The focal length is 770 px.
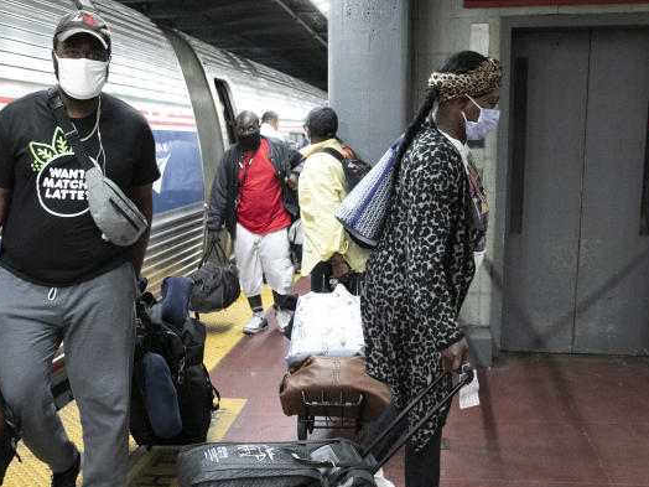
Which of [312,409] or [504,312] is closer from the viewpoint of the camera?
[312,409]

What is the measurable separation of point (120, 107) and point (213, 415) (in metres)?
2.16

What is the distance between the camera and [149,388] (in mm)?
3372

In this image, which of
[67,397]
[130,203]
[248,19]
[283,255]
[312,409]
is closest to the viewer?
[130,203]

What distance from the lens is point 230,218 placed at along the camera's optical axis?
6.29 m

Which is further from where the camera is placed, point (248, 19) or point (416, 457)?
point (248, 19)

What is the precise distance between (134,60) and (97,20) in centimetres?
376

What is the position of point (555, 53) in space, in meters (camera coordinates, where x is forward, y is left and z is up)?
(5.50, -1.57, 1.29)

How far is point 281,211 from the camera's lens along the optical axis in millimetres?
6267

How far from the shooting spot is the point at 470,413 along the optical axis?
183 inches

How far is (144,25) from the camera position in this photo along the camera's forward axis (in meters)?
7.33

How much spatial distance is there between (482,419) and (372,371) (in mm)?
1573

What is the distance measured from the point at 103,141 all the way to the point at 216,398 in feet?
7.51

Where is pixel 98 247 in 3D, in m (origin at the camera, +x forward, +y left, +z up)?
(2.87, 0.86, -0.01)

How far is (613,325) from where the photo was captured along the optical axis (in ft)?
18.8

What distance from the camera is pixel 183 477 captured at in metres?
2.59

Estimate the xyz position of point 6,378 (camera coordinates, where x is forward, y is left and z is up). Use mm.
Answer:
(2792, 1201, -510)

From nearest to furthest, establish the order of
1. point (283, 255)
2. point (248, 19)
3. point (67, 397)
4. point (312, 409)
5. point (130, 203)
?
point (130, 203) → point (312, 409) → point (67, 397) → point (283, 255) → point (248, 19)

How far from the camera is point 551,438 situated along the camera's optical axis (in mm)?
4286

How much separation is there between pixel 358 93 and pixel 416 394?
104 inches

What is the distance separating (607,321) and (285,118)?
297 inches

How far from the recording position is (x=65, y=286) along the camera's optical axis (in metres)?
2.84

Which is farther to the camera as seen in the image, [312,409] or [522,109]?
[522,109]
